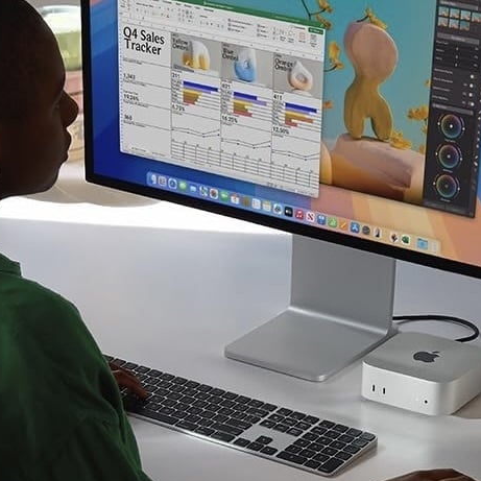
The distance of the small white box near <424, 374> from the aluminum monitor stand near <323, 312> is about 0.26 metres.
Along the camera's viewing axis, the aluminum monitor stand near <323, 312> is 3.13 metres out.
From the lens, the small white box near <424, 374> is about 2.91 metres away.
